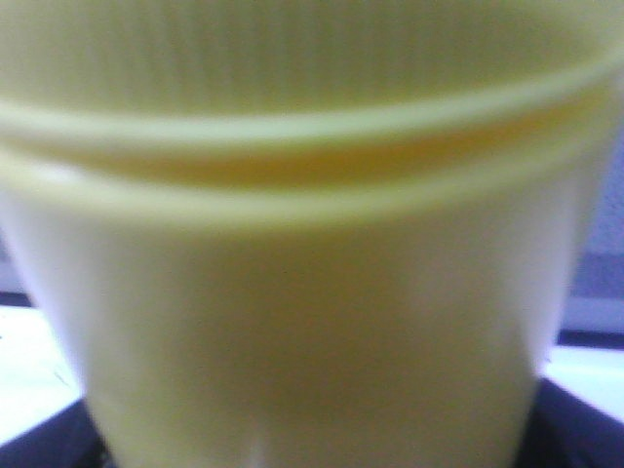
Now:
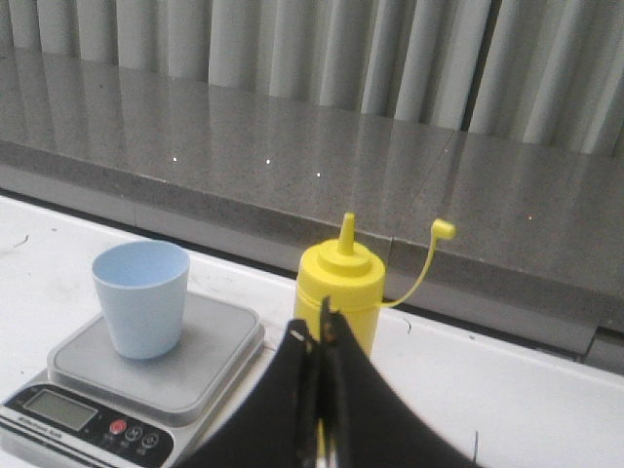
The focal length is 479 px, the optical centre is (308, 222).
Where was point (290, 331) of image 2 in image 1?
on the gripper
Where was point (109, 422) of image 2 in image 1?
out of view
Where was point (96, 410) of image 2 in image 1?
out of view
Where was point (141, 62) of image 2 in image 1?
out of view
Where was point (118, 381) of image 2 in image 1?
out of view
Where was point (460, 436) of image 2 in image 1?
out of view
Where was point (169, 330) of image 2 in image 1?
out of view
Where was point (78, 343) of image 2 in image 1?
out of view
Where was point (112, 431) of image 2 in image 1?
out of view
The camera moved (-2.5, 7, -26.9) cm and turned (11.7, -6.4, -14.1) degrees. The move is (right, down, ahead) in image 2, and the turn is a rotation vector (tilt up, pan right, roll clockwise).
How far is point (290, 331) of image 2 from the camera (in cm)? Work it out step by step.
Same point in image 1: it moves with the camera, so can't triangulate
Depth: about 10.5 cm
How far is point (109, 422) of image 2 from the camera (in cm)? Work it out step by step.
Same point in image 1: out of view, so can't triangulate
Depth: about 36.8 cm
